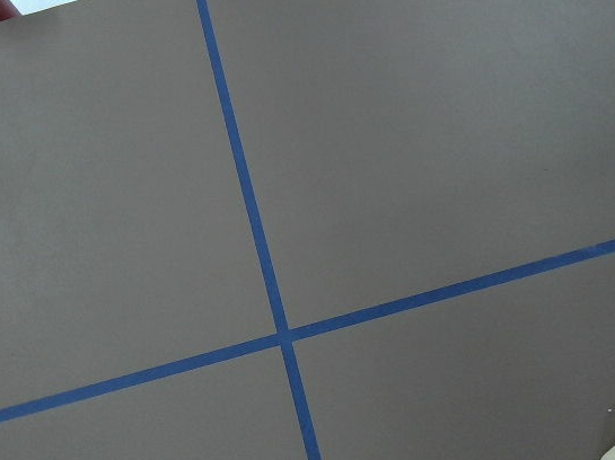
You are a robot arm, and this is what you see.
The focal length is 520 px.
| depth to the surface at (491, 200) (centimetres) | 45.7 |
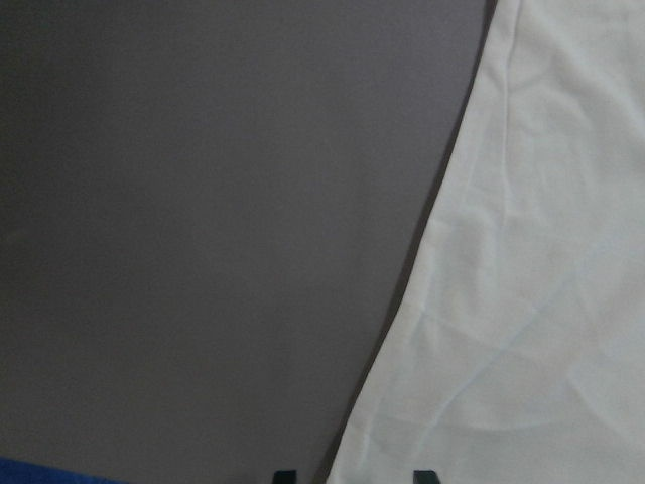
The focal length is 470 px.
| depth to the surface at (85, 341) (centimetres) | 15.8 |
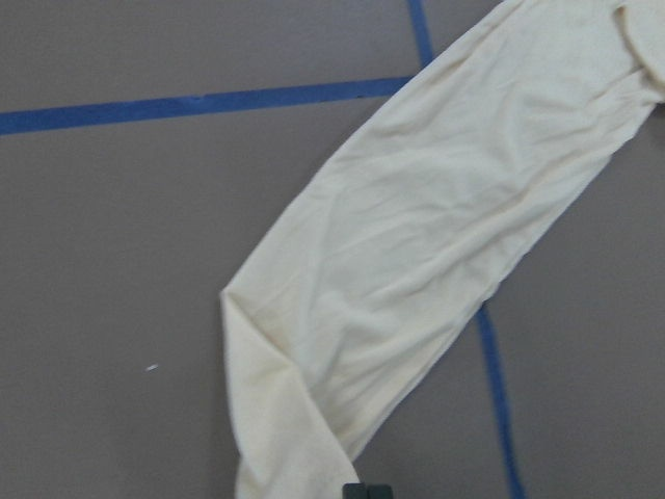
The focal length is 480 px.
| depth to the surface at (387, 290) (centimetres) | 25.2 |
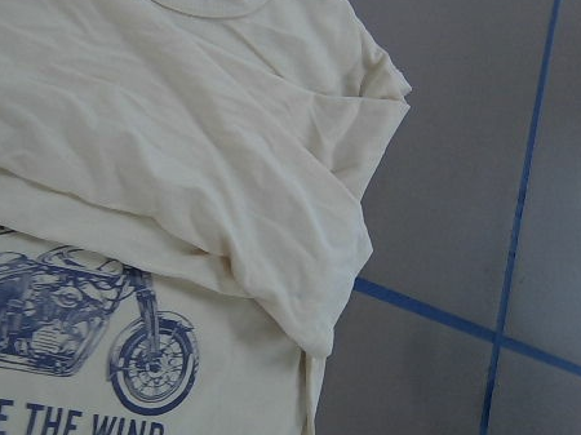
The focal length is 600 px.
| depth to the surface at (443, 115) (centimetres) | 48.6 |
